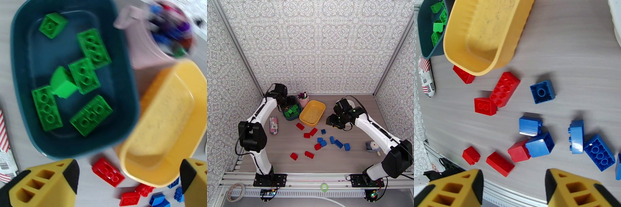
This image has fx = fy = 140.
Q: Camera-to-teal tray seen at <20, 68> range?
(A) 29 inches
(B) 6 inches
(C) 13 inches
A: B
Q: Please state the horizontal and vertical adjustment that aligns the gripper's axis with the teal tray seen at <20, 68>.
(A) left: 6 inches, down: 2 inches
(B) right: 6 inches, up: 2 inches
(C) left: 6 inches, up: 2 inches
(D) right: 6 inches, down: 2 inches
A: C
